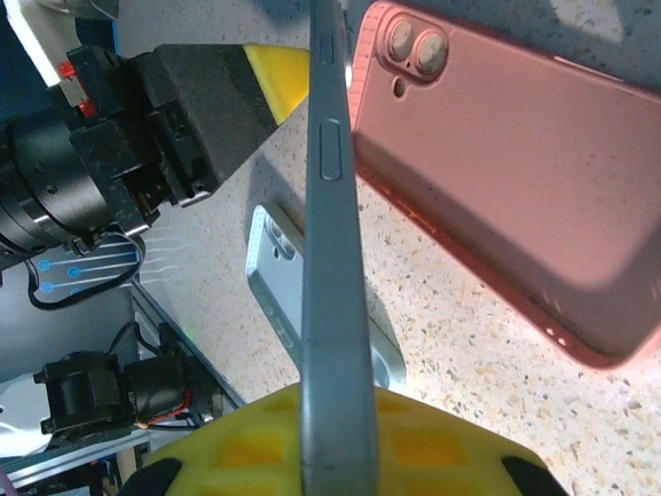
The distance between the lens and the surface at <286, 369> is 31.6 centimeters.
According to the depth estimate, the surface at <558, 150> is 13.7 centimeters from the camera.
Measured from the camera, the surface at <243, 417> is 7.7 centimeters away.
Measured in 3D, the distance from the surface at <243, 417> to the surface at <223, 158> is 13.5 centimeters.
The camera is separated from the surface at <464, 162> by 16.7 centimeters.
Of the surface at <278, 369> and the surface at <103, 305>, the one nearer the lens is the surface at <278, 369>.
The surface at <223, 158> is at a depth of 19.1 centimeters.
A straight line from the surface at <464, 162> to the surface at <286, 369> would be 20.6 centimeters long.
